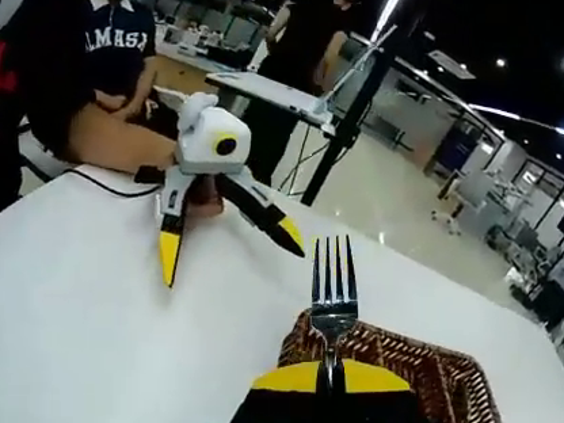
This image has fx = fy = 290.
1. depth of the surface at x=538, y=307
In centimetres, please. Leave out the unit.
257
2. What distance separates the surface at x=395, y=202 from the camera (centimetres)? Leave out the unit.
351
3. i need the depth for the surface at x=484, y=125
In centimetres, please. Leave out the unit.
457
